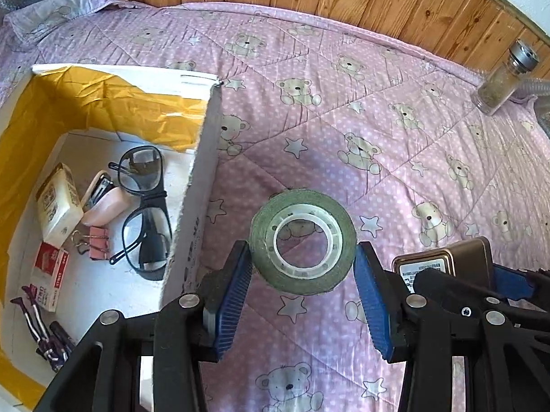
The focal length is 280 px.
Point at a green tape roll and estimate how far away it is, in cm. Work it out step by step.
Position in the image: (293, 205)
Opposite edges: (292, 293), (312, 190)
Apparent size = √((312 - 292)² + (293 - 190)²) = 105 px
Real size ≈ 4.8 cm
Distance = focal length × real size / apparent size = 280 × 4.8 / 105 = 12.8 cm
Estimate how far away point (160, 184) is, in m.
0.245
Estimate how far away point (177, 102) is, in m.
0.225
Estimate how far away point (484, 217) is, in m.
0.355
